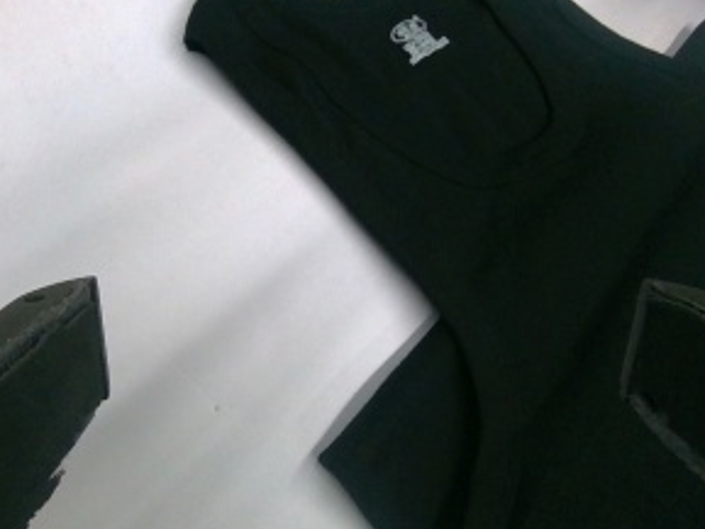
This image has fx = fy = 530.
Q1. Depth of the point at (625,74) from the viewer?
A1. 31.0 centimeters

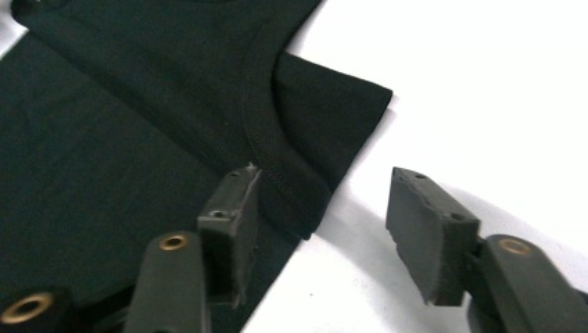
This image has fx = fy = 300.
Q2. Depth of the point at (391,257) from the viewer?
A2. 12.1 centimeters

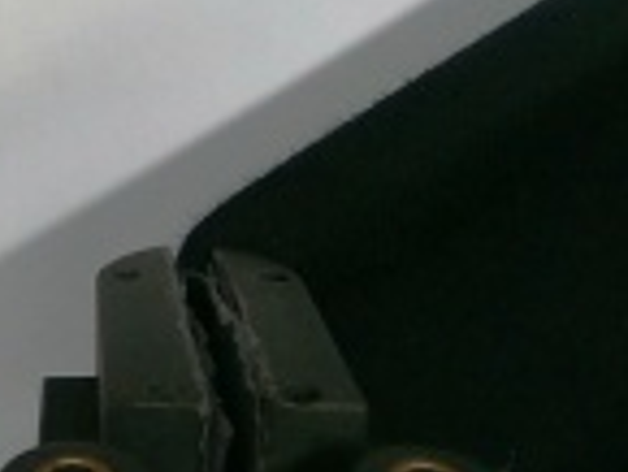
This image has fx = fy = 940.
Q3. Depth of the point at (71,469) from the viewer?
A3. 7.2 centimeters

